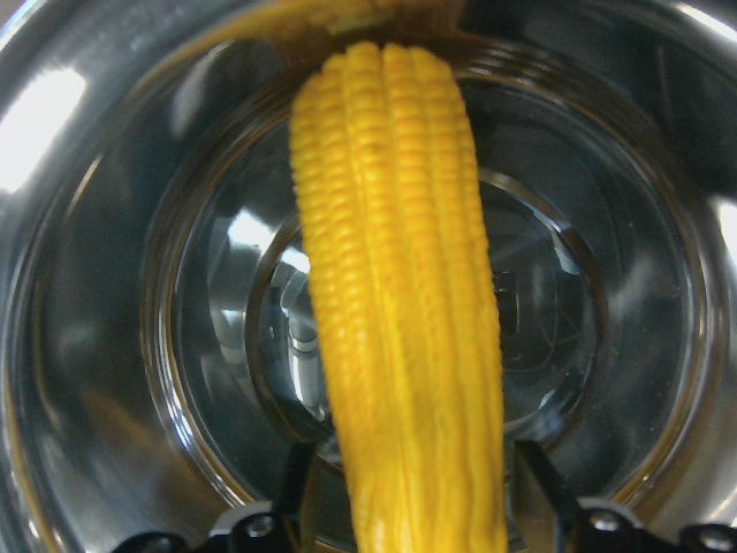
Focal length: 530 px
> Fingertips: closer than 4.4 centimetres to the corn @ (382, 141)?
no
